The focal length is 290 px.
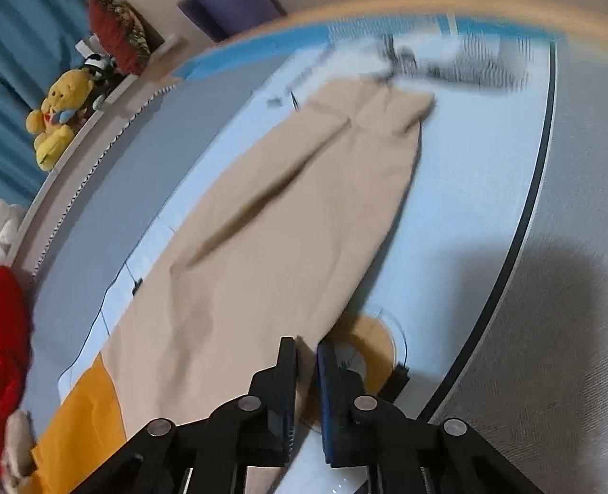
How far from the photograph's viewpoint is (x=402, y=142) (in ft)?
0.535

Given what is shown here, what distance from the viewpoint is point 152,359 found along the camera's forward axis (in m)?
0.176

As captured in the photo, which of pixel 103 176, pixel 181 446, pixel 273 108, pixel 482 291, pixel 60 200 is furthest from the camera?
pixel 60 200

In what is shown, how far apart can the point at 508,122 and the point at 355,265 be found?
0.135m

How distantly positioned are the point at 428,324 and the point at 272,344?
0.076m

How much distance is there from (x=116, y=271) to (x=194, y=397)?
218 mm

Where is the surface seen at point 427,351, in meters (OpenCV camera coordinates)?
(0.051, 0.043, 0.109)

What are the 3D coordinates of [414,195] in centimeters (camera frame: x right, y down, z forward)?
(5.9, -2.8, 14.8)

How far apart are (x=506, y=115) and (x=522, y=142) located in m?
0.026

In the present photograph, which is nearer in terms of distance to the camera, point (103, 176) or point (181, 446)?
point (181, 446)

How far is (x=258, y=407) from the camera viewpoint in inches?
2.87

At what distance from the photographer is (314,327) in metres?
0.131

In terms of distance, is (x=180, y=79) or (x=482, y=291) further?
(x=180, y=79)

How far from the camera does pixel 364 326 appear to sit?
12.8 centimetres

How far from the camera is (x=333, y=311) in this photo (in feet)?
0.428

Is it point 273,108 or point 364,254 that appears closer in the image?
point 364,254

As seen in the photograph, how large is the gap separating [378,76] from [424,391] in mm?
236

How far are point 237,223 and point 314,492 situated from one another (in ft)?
0.539

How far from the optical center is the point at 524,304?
96 millimetres

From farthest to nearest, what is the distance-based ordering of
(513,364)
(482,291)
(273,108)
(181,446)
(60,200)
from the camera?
(60,200) > (273,108) > (482,291) > (513,364) > (181,446)

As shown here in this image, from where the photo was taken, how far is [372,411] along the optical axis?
7.0 cm

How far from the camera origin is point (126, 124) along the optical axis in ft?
2.660

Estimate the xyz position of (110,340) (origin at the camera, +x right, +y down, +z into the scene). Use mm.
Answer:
(-178, 83, 218)
